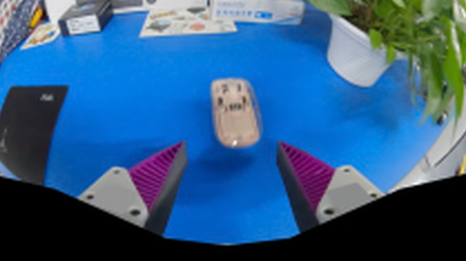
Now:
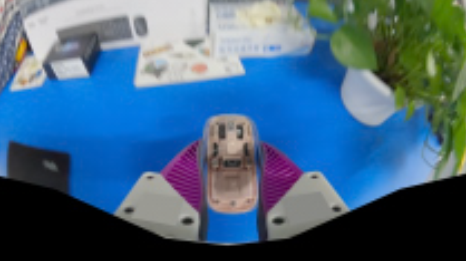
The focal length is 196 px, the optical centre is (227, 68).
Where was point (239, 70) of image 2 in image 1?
[233, 29]
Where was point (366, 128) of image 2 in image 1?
[355, 88]
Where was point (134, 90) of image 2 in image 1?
[139, 43]
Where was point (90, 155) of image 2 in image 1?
[88, 85]
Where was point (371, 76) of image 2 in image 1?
[346, 22]
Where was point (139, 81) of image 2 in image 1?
[143, 34]
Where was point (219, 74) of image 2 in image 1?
[214, 31]
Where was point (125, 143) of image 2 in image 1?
[123, 75]
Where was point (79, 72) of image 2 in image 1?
[91, 27]
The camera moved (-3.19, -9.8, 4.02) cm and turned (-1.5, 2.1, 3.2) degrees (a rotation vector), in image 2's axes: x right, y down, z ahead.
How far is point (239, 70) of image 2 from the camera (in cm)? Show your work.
Same point in image 1: (233, 29)
Lens distortion: small
Corrected for the turn = (233, 29) rotated by (1.5, -2.1, -3.2) degrees = (223, 24)
Disparity in y = 24 − 70 = -46 px
Pixels from centre = 24 − 68 = -44 px
Depth = (focal length × move down − pixels from centre × move ahead) / disparity = (196 × (-9.8) − (-44) × 4.02) / (-46) = (-1920.8 − (-176.88)) / (-46) = -1743.92 / (-46) = 37.9 cm
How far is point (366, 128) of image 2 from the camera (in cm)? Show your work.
Same point in image 1: (355, 88)
Lens distortion: too large to triangulate
Depth ≈ 27.8 cm
